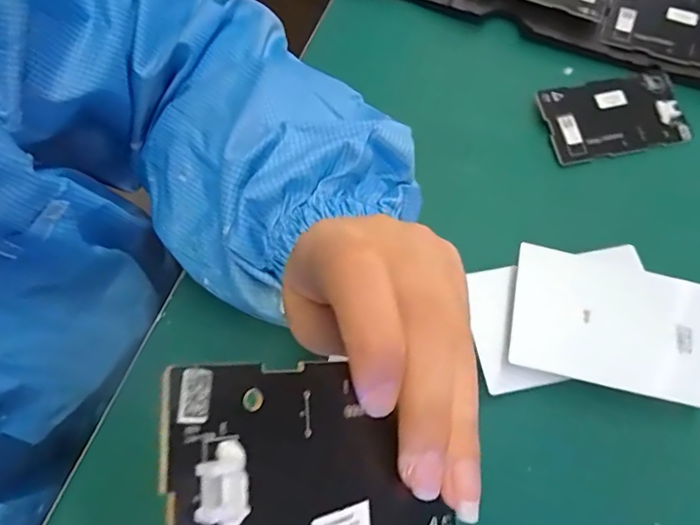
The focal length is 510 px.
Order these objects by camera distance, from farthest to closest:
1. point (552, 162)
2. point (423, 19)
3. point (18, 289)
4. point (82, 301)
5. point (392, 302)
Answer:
point (423, 19), point (552, 162), point (82, 301), point (18, 289), point (392, 302)

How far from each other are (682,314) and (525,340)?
3.60 inches

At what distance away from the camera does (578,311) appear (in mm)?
274

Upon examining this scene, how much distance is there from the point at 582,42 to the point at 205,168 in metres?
0.29

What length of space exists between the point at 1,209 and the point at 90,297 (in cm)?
7.9

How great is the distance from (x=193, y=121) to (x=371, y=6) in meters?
0.19

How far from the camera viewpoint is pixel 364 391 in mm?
138

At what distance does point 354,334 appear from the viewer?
0.13 metres

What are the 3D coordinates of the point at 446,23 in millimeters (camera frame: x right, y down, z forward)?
(74, -183, 379)

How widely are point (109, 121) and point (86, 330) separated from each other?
128mm

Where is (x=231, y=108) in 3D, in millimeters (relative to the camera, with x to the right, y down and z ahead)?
(-66, -86, 279)

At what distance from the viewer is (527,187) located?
1.111 ft

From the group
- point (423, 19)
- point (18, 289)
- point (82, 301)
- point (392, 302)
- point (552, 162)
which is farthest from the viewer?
point (423, 19)

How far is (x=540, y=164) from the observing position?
1.119 ft

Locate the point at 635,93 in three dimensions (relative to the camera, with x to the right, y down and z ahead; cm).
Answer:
(20.2, -12.0, 35.2)

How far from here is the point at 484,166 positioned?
0.34 meters

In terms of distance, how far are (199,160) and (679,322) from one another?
0.28 meters

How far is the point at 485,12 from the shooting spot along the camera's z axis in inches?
14.83

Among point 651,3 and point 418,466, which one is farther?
point 651,3

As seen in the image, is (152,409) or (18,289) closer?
(18,289)

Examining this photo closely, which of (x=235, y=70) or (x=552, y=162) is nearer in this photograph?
(x=235, y=70)

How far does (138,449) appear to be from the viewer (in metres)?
0.28

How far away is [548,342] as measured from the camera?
26.8cm
